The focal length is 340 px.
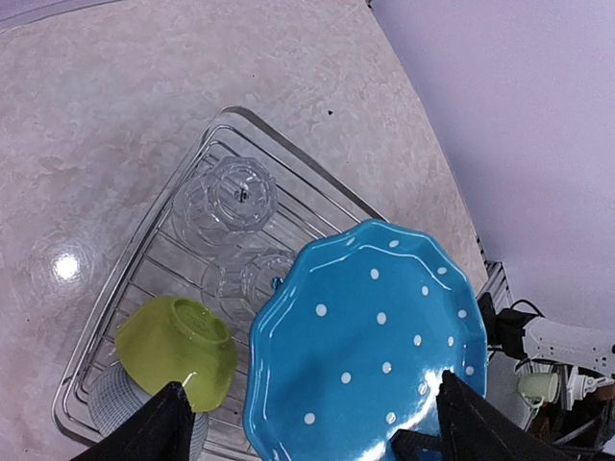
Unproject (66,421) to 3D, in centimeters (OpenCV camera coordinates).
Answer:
(-18.3, 14.4, 18.3)

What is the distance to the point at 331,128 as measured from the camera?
0.497 metres

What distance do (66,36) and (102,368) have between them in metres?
0.384

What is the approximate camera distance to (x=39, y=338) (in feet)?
0.805

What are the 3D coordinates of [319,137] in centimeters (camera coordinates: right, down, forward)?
(1.6, -13.5, 48.1)

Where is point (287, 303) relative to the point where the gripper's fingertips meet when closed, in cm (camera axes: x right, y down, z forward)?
(-1.3, -1.1, 8.9)

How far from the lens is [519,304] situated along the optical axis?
2.418 ft

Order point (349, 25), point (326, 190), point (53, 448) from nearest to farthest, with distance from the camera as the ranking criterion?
point (53, 448) → point (326, 190) → point (349, 25)

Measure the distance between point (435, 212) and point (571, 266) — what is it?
36.4cm

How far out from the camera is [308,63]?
19.56 inches

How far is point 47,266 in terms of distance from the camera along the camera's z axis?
262 millimetres

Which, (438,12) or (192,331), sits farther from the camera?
(438,12)

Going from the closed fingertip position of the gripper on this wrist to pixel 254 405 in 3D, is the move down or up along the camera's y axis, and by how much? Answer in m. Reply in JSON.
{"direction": "down", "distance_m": 0.036}

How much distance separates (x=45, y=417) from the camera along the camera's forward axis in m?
0.229

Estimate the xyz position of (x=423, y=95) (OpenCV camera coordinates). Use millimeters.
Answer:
(267, -315, 718)

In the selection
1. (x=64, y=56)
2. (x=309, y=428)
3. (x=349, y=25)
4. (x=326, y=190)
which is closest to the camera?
(x=309, y=428)

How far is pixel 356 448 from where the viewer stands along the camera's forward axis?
0.177 metres

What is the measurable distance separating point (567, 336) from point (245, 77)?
636mm

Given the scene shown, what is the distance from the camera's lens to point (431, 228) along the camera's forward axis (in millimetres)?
602

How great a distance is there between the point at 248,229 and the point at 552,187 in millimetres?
641

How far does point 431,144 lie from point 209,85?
18.07 inches

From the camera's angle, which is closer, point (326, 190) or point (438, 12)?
point (326, 190)

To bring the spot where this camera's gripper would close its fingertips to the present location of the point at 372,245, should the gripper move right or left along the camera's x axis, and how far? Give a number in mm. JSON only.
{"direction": "right", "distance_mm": 40}

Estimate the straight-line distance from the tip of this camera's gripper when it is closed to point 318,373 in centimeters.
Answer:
9.3

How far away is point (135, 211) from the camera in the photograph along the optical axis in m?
0.324

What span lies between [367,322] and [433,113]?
2.160 ft

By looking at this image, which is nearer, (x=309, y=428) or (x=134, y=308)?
(x=309, y=428)
